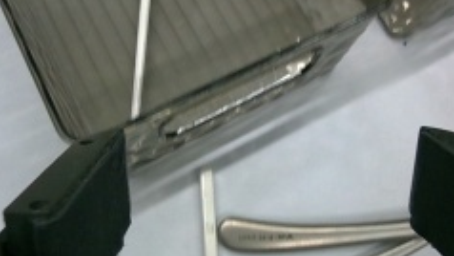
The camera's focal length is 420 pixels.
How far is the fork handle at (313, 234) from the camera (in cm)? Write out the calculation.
Actual span ≈ 10.7 cm
Opposite edges: (220, 234), (412, 236)
Span in pixels = sqrt((412 - 220)^2 + (236 - 234)^2) = 192 px
Distance = focal length * actual span / span in pixels = 420 * 10.7 / 192 = 23.4 cm
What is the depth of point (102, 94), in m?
0.238
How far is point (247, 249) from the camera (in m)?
0.222
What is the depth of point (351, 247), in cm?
22.9
